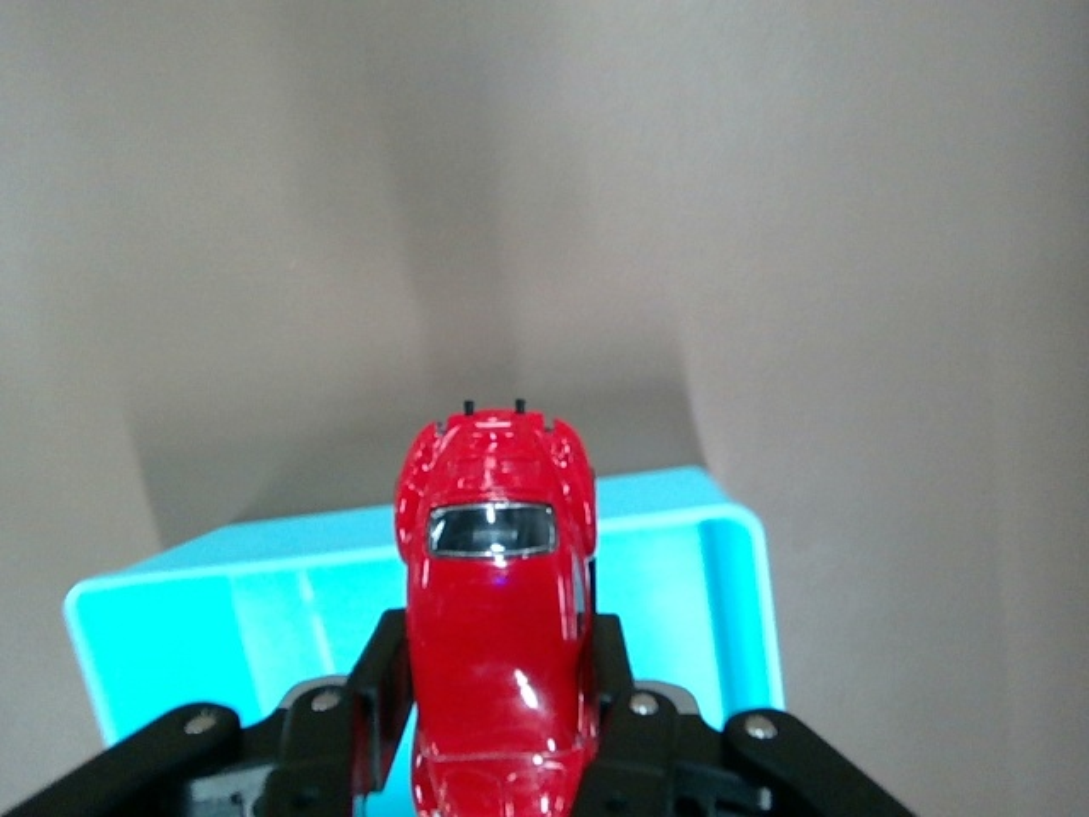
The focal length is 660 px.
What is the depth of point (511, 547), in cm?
13.3
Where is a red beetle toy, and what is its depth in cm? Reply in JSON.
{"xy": [497, 523], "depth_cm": 13.3}
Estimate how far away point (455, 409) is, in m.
0.367
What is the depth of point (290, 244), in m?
0.363
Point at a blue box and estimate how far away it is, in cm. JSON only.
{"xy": [256, 608], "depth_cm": 37.0}
